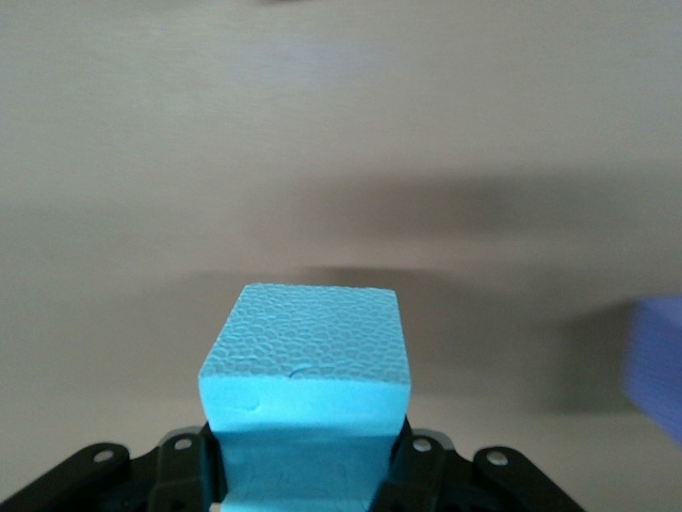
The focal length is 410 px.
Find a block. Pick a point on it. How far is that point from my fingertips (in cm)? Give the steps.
Where the fingertips would meet: at (316, 407), depth ≈ 16.4 cm
Block: at (304, 376), depth ≈ 11.3 cm
Ahead = object depth - fingertip depth = 11.3 - 16.4 = -5.1 cm
Right of the fingertips ≈ 0.0 cm
Down from the fingertips ≈ -2.7 cm
Straight-line distance = √(ahead² + right² + down²) = √((-5.1)² + 0.0² + (-2.7)²) = 5.8 cm
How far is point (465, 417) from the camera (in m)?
0.244
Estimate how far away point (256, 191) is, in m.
0.213
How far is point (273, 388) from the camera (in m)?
0.112
